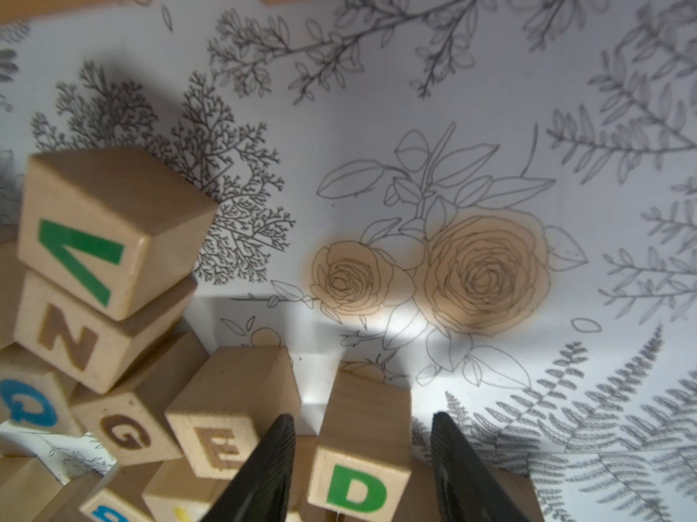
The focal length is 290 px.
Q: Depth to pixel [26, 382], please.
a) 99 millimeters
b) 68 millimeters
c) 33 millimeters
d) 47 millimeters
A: a)
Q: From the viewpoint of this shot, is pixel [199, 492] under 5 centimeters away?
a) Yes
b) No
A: b)
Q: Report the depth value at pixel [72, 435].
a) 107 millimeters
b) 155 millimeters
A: a)
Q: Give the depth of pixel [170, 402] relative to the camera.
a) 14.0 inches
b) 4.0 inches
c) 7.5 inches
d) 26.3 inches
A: b)
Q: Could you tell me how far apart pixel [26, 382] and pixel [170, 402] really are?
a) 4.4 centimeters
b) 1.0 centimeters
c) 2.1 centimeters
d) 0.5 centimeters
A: a)
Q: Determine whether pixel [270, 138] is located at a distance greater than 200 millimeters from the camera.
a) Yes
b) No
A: b)
